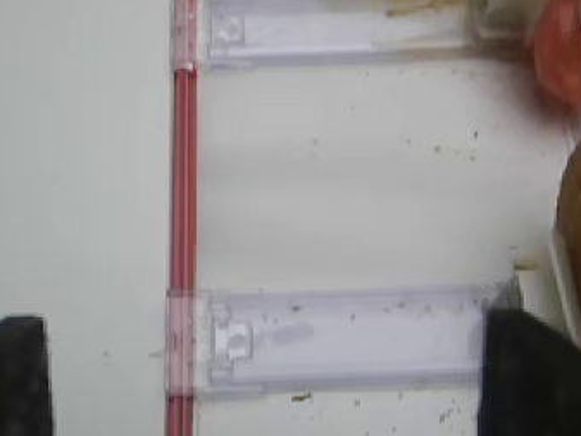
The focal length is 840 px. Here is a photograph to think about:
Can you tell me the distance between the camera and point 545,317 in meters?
0.280

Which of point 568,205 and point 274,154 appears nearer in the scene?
point 568,205

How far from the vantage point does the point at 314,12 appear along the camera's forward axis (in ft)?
1.242

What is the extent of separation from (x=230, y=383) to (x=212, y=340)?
0.018 meters

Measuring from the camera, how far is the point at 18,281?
33.3 cm

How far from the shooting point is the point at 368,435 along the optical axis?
0.312m

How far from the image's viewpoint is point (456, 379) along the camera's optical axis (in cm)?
32.0

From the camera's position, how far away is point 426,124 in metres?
0.358

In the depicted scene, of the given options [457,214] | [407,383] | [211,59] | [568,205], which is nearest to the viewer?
[568,205]

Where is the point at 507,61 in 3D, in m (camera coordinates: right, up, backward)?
(0.095, 0.069, -0.370)

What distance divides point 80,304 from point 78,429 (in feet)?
0.156

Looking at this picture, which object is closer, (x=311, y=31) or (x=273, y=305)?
(x=273, y=305)

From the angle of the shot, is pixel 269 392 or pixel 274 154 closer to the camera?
pixel 269 392

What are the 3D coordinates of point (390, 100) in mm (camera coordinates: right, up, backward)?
(43, 50, -363)

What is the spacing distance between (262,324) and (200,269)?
0.033 m

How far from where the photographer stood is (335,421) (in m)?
0.314

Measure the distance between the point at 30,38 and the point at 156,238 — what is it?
11.4cm

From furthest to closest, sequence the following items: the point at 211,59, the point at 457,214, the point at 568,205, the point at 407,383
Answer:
the point at 211,59, the point at 457,214, the point at 407,383, the point at 568,205

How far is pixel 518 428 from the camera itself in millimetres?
107

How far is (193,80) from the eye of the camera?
1.200 ft

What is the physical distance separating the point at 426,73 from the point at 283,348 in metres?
0.136

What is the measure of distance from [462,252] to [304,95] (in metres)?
0.094

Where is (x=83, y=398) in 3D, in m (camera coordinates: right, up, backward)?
(-0.077, -0.067, -0.317)
